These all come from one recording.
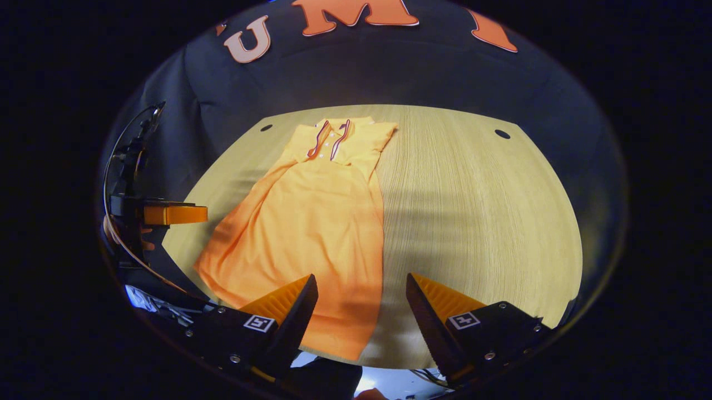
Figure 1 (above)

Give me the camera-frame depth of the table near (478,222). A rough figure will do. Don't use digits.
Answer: Twenty-two centimetres.
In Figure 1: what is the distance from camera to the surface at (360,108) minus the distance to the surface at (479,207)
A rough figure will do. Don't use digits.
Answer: Thirty-three centimetres.
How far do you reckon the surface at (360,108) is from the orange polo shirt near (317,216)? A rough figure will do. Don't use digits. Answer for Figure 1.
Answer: Fifty-two centimetres.
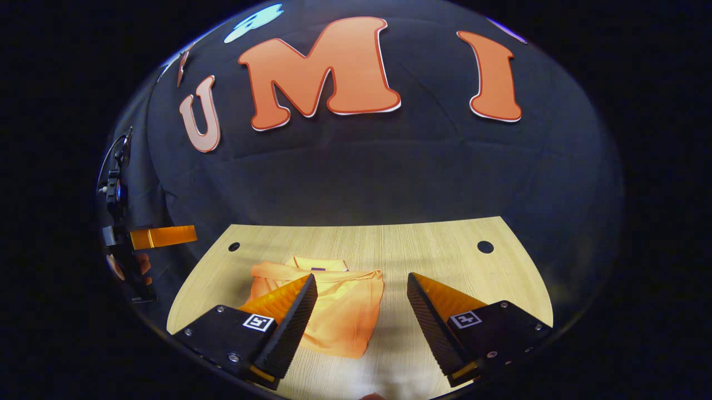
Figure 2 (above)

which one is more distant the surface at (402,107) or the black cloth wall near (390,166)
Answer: The black cloth wall near (390,166).
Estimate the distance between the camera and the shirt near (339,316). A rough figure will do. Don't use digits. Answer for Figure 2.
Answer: Twenty-seven centimetres.
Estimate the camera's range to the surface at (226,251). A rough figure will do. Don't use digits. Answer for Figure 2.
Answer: Forty-nine centimetres.
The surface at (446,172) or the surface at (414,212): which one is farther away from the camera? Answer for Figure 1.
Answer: The surface at (446,172).
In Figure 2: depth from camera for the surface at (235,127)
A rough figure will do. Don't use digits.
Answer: Thirty-six centimetres.
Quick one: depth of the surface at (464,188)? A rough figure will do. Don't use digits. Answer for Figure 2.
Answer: Forty-three centimetres.
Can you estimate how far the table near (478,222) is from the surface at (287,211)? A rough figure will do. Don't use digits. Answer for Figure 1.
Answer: Thirty centimetres.
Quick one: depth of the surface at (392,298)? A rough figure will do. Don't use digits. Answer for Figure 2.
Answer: Thirty-two centimetres.
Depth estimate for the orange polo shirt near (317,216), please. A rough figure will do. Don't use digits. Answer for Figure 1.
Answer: Twenty-seven centimetres.
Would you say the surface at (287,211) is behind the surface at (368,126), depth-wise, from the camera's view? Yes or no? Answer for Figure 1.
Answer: No.
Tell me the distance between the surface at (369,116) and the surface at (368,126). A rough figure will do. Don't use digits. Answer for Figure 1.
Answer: Fourteen centimetres.
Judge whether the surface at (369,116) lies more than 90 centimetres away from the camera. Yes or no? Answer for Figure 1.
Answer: No.
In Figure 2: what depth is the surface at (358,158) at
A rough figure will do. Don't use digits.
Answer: Forty-one centimetres.
